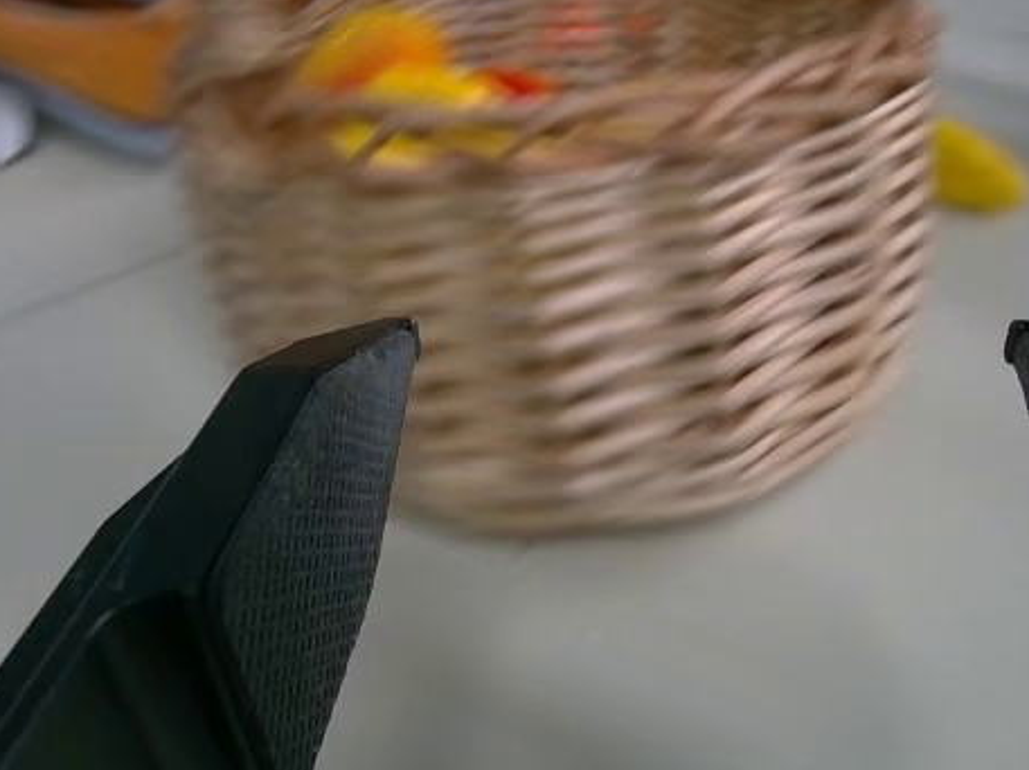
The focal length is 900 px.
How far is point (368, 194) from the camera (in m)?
0.168
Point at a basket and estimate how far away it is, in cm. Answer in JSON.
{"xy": [663, 293], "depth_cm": 17.8}
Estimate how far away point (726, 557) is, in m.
0.209
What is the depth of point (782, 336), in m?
0.193
